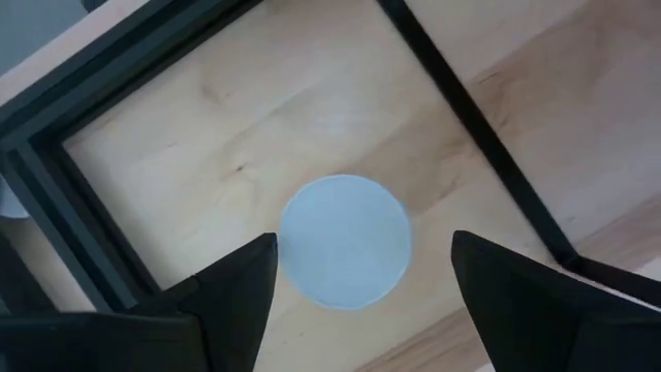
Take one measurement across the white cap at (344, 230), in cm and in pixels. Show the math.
True size ≈ 4.4 cm
Edges: (344, 175), (344, 309)
Apparent size = 309 - 175 = 134 px
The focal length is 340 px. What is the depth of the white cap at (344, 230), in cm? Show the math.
Distance from the camera = focal length × true size / apparent size = 340 × 4.4 / 134 = 11.2 cm
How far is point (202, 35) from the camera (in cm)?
16.9
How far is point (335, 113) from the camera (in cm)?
17.2
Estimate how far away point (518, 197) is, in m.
0.17
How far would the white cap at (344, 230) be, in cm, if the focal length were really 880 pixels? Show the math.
Distance from the camera = focal length × true size / apparent size = 880 × 4.4 / 134 = 28.9 cm
